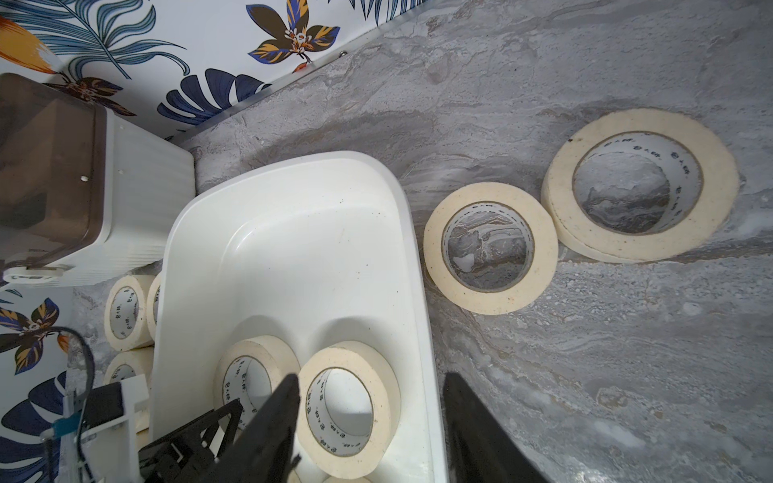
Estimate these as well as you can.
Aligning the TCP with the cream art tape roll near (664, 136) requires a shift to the right.
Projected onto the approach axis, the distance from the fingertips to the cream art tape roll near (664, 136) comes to 0.167 meters.
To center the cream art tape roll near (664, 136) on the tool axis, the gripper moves 0.232 meters right and 0.058 meters up.
